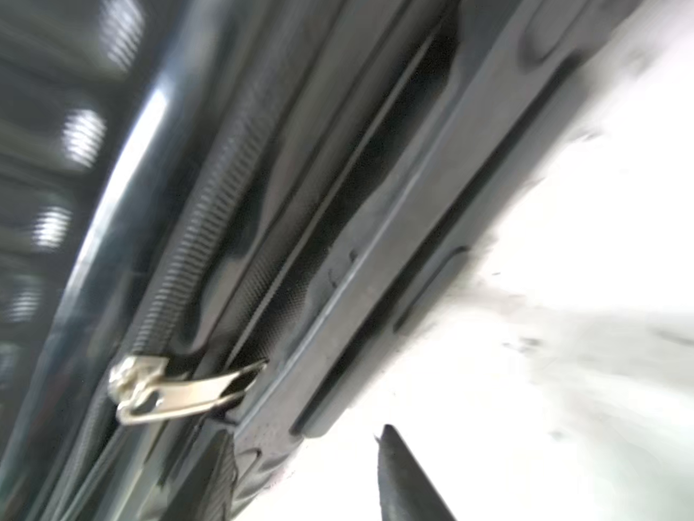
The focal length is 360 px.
**Question:** Determine whether the surface at (482, 498) is positioned at a distance of less than 95 mm from the camera. Write 1 for yes and 0 for no.
**Answer:** 0

**Question:** Determine whether the surface at (422, 340) is positioned at a distance of less than 300 mm from the camera. Write 1 for yes and 0 for no.
**Answer:** 1

**Question:** Determine whether the surface at (655, 485) is positioned at a distance of less than 200 mm from the camera. Write 1 for yes and 0 for no.
**Answer:** 1

